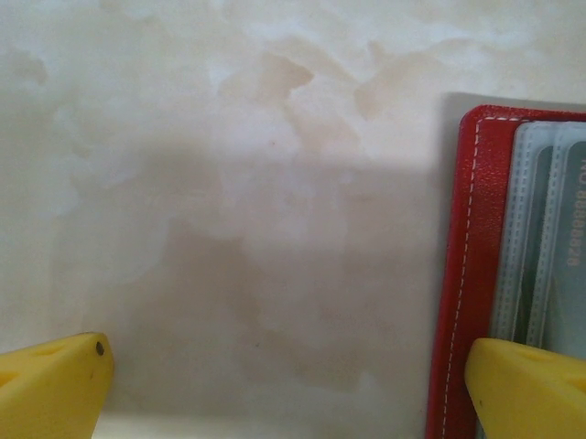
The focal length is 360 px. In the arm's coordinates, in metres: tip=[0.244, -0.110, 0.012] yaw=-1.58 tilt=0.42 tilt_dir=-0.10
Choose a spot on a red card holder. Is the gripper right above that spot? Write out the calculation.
Red card holder: pixel (489, 127)
Spot straight below the gripper: (289, 349)
Gap right in the picture ≈ 0.049 m
Gap up in the picture ≈ 0.058 m
Picture right, in the arm's axes = (cos(yaw), sin(yaw)) = (cos(-1.58), sin(-1.58)) = (-0.009, -1.000)
Picture up, in the arm's axes = (-sin(yaw), cos(yaw)) = (1.000, -0.009)
Move = gap right × picture right + gap up × picture up = 0.049 × (-0.009, -1.000) + 0.058 × (1.000, -0.009) = (0.058, -0.050) m
Target = tip + move = (0.244, -0.110) + (0.058, -0.050) = (0.302, -0.160) m
Distance to move = √(0.058² + (-0.050)²) = 0.077 m
Lined up (within 0.02 m)? 0.077 ≥ 0.02, so no
